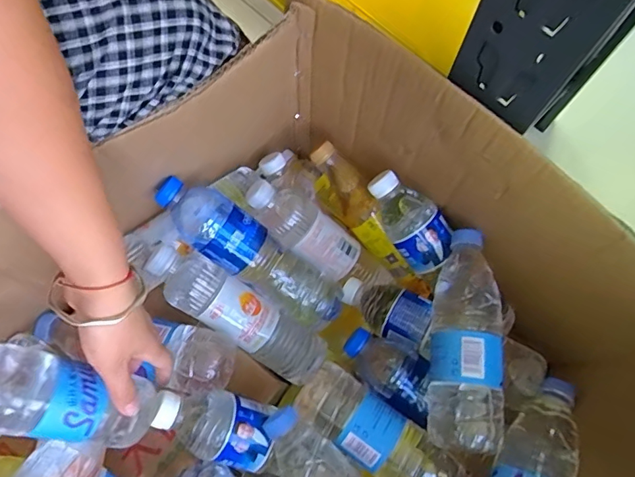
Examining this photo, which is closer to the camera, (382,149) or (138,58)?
(138,58)

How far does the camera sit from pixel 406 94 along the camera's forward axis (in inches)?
16.56

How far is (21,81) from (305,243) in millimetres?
343

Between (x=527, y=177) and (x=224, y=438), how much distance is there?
0.35 metres

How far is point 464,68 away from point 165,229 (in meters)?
0.34

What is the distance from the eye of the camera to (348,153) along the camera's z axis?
570 mm

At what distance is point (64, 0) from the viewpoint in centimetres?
30.2

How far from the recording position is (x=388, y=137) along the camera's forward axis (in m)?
0.49

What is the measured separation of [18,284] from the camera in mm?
446

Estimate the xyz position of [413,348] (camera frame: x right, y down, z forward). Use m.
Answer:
(0.102, 0.117, 0.511)

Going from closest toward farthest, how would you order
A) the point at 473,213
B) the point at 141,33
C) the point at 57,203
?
1. the point at 57,203
2. the point at 141,33
3. the point at 473,213

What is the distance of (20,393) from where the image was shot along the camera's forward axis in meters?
0.38

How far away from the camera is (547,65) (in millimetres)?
321

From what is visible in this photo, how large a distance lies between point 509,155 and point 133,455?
0.47 m

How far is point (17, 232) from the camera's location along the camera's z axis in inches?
15.68

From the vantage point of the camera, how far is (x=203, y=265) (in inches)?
19.69

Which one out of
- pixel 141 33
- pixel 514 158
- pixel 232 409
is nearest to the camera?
pixel 141 33

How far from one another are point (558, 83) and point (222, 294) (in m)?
0.36

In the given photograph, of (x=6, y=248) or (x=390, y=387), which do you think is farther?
(x=390, y=387)

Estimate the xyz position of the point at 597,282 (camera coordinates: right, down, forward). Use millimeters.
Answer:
(237, 37, 408)

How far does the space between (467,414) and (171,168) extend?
1.212ft

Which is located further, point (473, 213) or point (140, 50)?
point (473, 213)

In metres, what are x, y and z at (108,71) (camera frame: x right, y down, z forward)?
(-0.139, -0.111, 0.319)
